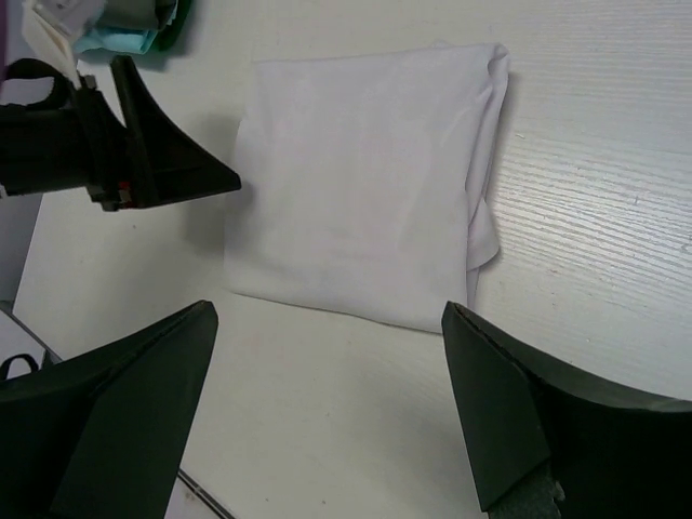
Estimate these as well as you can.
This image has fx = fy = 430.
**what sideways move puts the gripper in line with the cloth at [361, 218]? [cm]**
1.8 centimetres to the right

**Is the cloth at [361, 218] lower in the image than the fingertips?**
no

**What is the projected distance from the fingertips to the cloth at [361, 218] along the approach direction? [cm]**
16.6 centimetres

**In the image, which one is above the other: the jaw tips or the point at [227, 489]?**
the jaw tips

